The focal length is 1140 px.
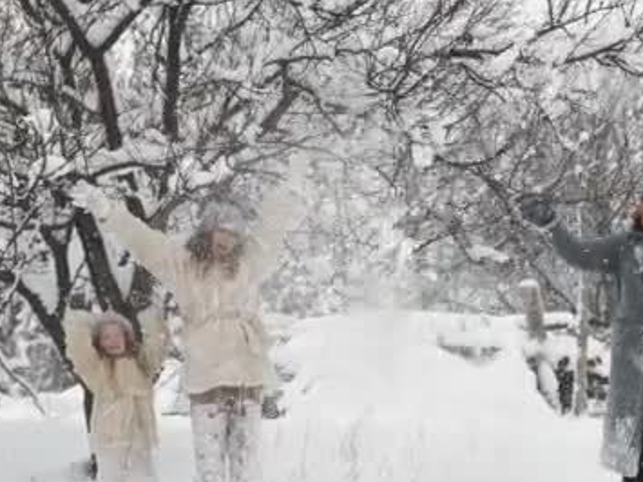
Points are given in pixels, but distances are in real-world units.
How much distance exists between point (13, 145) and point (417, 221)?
2.58 m

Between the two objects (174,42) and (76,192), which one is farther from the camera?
(174,42)

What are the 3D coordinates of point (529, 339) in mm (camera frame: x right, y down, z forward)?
(3215, 1525, 17642)

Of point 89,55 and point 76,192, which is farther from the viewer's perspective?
point 89,55

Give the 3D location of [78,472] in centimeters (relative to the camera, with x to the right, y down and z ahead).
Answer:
(-159, 151, 739)

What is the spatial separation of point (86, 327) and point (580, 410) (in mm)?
12162

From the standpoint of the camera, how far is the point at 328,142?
257 inches

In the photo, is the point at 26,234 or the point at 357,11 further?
the point at 26,234

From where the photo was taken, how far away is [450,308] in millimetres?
22549

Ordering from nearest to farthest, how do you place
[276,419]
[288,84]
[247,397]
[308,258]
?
1. [247,397]
2. [288,84]
3. [308,258]
4. [276,419]

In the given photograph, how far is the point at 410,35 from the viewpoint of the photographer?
547 centimetres

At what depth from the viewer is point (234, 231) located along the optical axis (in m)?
4.84

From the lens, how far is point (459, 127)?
21.1 ft

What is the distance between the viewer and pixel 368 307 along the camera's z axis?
11.8m

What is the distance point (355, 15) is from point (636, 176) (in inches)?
131

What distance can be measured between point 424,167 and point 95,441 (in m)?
2.11

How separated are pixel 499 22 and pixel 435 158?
109 cm

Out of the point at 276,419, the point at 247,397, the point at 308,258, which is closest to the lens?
the point at 247,397

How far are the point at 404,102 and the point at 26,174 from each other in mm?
1937

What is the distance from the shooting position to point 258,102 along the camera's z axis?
5898 mm

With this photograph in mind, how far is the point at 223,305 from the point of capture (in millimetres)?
4805

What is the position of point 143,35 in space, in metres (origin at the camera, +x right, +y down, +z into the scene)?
(-1.03, -1.19, 6.58)

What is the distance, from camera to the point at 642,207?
5.28 m
